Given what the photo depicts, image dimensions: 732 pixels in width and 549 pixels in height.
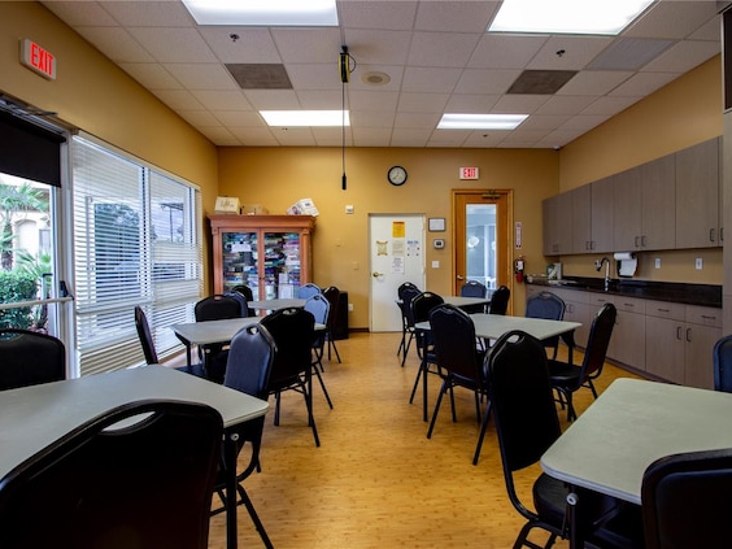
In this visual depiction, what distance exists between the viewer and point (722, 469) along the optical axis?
0.64 metres

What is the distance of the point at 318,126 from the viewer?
5.38 metres

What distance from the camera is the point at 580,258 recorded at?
5.66 meters

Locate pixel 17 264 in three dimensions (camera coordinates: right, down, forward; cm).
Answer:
(-249, -8, 278)

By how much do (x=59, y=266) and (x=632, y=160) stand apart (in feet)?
20.6

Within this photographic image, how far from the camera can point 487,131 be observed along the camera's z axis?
5535 millimetres

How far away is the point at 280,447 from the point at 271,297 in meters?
3.56

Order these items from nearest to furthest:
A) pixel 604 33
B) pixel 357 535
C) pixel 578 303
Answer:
pixel 357 535 → pixel 604 33 → pixel 578 303

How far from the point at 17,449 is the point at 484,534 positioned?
180 centimetres

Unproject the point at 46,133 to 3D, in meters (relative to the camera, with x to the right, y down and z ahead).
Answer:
(-2.43, -1.08, 2.94)

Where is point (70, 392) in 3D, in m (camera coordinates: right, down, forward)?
(-1.15, 0.46, 1.51)

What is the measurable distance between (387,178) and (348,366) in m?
3.40

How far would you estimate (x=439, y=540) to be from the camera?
169cm

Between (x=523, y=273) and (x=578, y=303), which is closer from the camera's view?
(x=578, y=303)

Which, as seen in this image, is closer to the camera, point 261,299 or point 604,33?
point 604,33

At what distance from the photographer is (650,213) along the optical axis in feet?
13.2

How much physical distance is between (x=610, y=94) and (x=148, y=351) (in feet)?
17.6

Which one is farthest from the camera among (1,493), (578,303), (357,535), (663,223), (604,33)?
(578,303)

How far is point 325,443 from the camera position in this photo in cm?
264

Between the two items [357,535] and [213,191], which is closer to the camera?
[357,535]

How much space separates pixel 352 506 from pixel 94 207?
11.1 feet

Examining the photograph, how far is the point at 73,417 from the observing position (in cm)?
125

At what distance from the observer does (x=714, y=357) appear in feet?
5.28
